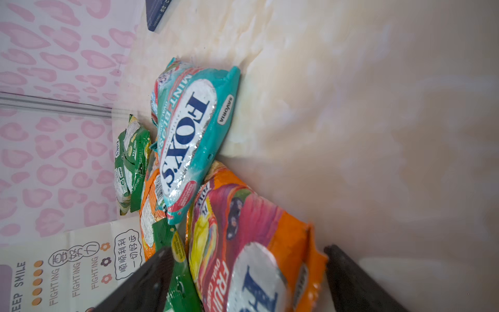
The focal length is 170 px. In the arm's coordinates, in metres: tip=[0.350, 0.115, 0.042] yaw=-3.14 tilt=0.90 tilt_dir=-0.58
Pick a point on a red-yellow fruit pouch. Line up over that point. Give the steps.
Red-yellow fruit pouch: pixel (243, 229)
Going straight down, the gripper lands at: (245, 256)
Error right in the image ≈ -0.006 m
Error up in the image ≈ 0.011 m
Image right, in the arm's axes = (cos(yaw), sin(yaw)) = (cos(-3.14), sin(-3.14)) = (-1.000, -0.002)
Image up, in the arm's axes = (-sin(yaw), cos(yaw)) = (0.002, -1.000)
Move = error right · image right + error up · image up = -0.006 · (-1.000, -0.002) + 0.011 · (0.002, -1.000) = (0.006, -0.011) m
Goal = tip + move = (0.350, 0.115) + (0.006, -0.011) = (0.356, 0.104) m
Distance to move = √(0.006² + (-0.011)²) = 0.013 m
Lined up already (within 0.02 m)? 0.013 < 0.02, so yes
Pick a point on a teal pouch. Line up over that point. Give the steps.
Teal pouch: pixel (189, 129)
Going straight down, the gripper lands at: (245, 256)
Error right in the image ≈ -0.067 m
Error up in the image ≈ 0.070 m
Image right, in the arm's axes = (cos(yaw), sin(yaw)) = (cos(-3.14), sin(-3.14)) = (-1.000, -0.002)
Image up, in the arm's axes = (-sin(yaw), cos(yaw)) = (0.002, -1.000)
Move = error right · image right + error up · image up = -0.067 · (-1.000, -0.002) + 0.070 · (0.002, -1.000) = (0.067, -0.070) m
Goal = tip + move = (0.350, 0.115) + (0.067, -0.070) = (0.417, 0.045) m
Distance to move = √(0.067² + (-0.070)²) = 0.097 m
Lined up already (within 0.02 m)? 0.097 ≥ 0.02, so no
